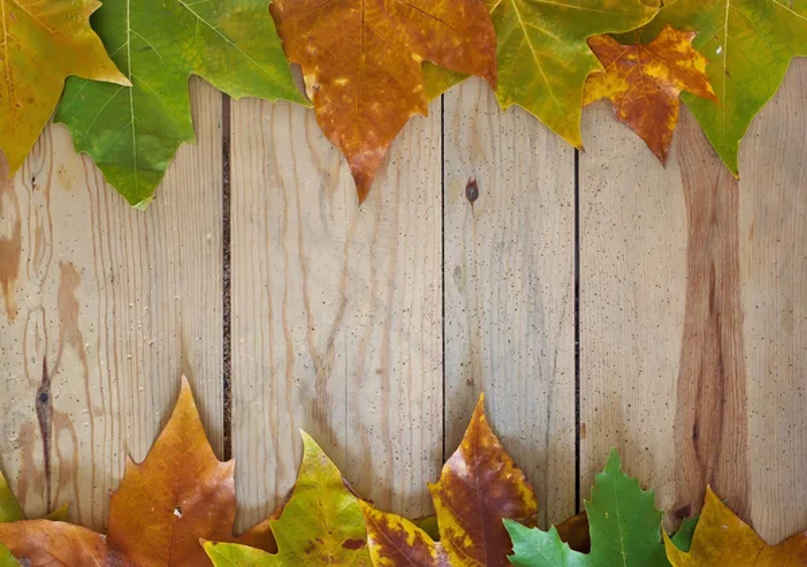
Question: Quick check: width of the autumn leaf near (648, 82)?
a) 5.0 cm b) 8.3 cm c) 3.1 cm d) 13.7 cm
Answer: b

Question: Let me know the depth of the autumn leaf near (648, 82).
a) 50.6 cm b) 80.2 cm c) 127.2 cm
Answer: b

